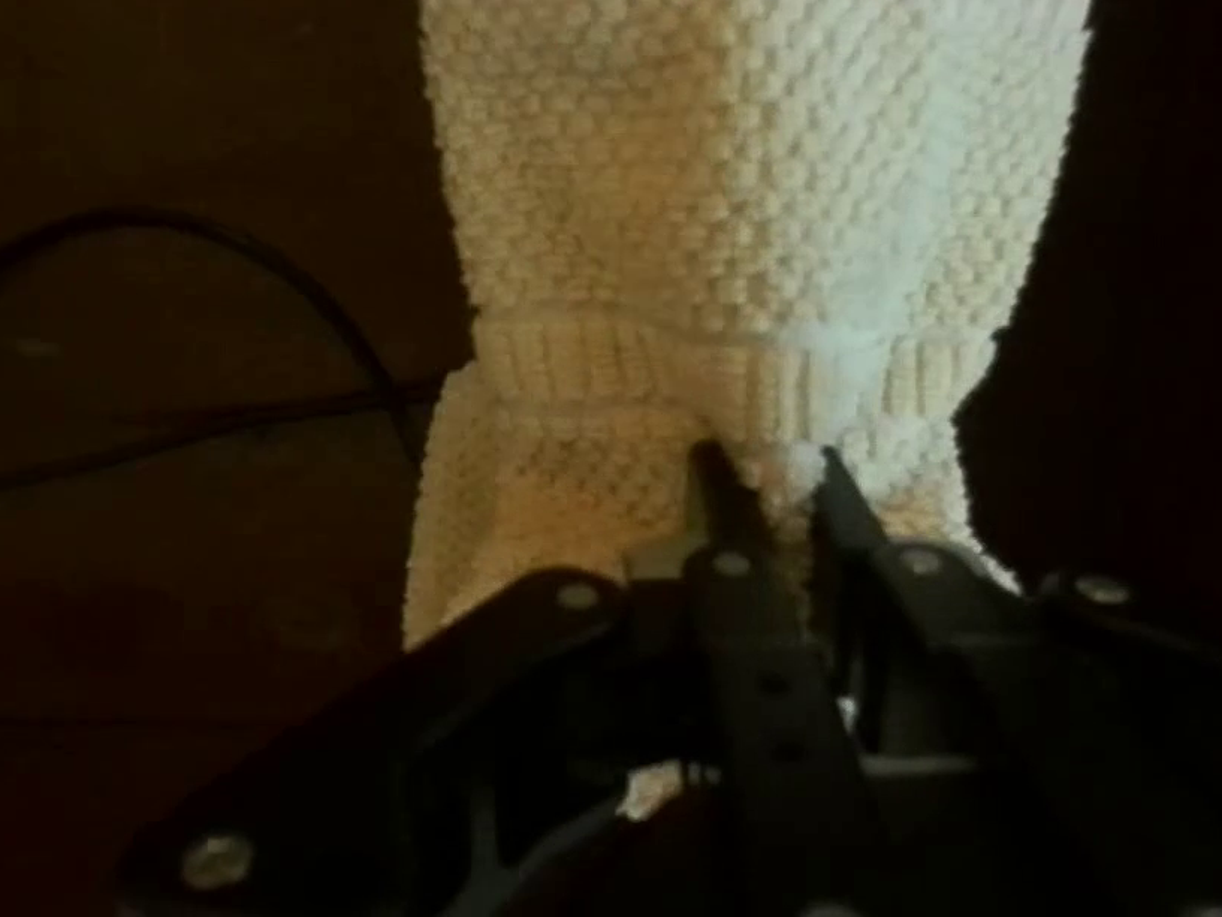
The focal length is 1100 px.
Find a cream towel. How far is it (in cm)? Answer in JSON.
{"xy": [750, 54], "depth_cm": 15.0}
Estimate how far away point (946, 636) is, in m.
0.108
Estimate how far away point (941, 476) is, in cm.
17.2
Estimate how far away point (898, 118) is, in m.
0.157
